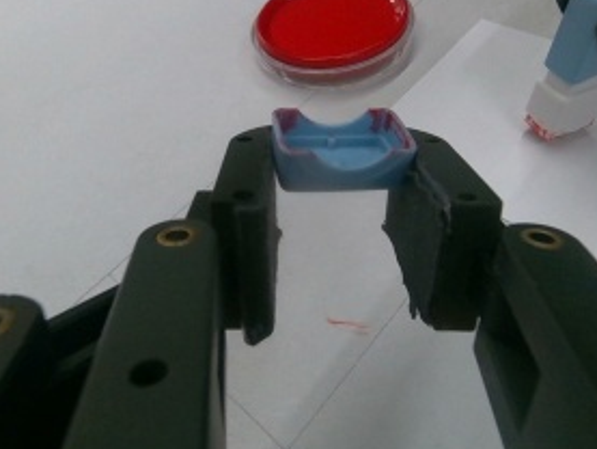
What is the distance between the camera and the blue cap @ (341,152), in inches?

Around 3.2 in.

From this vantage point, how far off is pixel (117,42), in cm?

Around 26.9 cm.

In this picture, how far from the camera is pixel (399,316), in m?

Around 0.152 m.

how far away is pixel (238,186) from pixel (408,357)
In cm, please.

Around 9.1 cm.

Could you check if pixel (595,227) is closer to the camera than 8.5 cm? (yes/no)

No.

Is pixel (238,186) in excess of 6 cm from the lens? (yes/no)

Yes.

